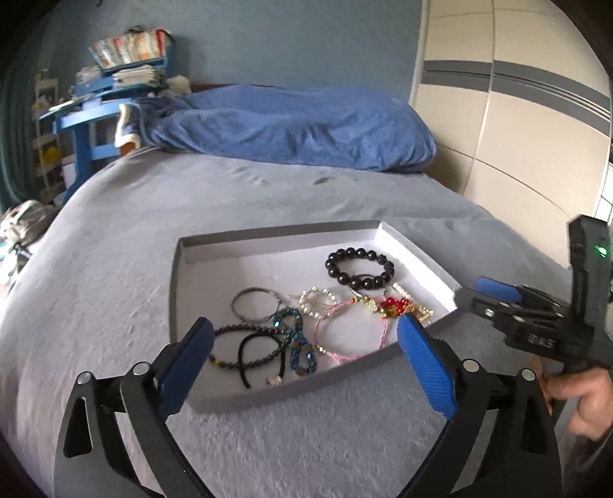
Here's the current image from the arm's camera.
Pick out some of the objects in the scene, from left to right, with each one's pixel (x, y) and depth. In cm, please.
- white shallow box: [209, 270]; 25.6 cm
- white pearl bracelet: [304, 306]; 23.1 cm
- pink string bracelet: [338, 357]; 18.6 cm
- blue blanket: [353, 128]; 91.2 cm
- black bead bracelet: [354, 282]; 26.1 cm

